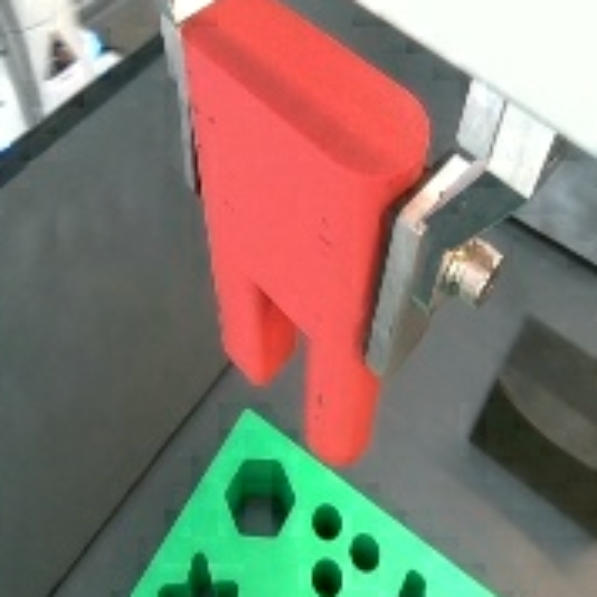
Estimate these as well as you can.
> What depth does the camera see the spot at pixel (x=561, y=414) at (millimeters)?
The spot at pixel (x=561, y=414) sits about 489 millimeters away.
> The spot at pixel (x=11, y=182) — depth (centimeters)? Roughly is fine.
39 centimeters from the camera.
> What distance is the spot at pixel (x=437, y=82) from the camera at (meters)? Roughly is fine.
About 0.66 meters from the camera.
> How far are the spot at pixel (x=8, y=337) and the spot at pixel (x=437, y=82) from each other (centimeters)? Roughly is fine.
Around 52 centimeters.
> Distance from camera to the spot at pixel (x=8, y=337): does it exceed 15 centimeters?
Yep
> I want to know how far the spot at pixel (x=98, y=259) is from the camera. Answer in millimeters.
It's roughly 428 millimeters from the lens.
